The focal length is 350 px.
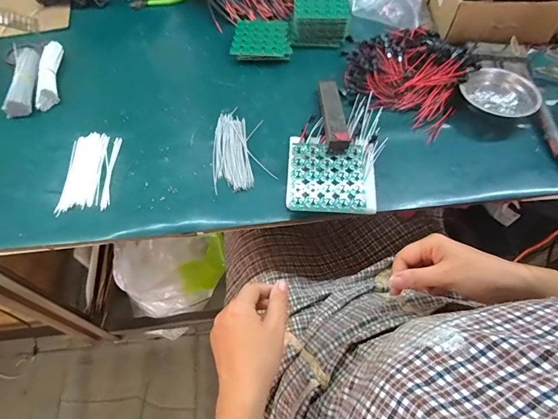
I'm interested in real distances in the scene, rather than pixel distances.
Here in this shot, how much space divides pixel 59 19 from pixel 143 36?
20.7 cm

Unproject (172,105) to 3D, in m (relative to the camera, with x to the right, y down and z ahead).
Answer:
(-0.200, -0.195, 0.647)

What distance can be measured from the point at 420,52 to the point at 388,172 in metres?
0.253

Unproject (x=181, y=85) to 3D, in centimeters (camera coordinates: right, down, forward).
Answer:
(-19.2, -24.2, 67.5)

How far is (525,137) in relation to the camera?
0.602 meters

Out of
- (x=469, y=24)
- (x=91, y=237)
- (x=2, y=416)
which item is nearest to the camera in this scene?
(x=91, y=237)

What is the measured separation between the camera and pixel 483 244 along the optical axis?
0.993 meters

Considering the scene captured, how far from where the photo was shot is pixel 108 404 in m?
0.992

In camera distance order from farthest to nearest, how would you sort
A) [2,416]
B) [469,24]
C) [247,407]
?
[2,416]
[469,24]
[247,407]

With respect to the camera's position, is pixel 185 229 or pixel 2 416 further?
pixel 2 416

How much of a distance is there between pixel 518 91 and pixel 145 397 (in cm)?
118.4

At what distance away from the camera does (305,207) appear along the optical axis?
501mm

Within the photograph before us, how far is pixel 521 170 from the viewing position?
576 millimetres

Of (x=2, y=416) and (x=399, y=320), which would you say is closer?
(x=399, y=320)

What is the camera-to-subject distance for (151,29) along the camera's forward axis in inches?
29.90

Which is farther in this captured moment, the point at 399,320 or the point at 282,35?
the point at 282,35

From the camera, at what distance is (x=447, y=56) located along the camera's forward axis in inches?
24.53

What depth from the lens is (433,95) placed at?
2.063 feet

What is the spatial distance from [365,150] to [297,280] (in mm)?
235

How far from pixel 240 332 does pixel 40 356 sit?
3.407 ft

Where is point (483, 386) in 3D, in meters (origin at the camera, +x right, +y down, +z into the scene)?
(0.130, 0.112, 0.225)

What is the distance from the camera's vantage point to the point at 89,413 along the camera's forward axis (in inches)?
38.63

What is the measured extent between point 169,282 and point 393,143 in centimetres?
59.9
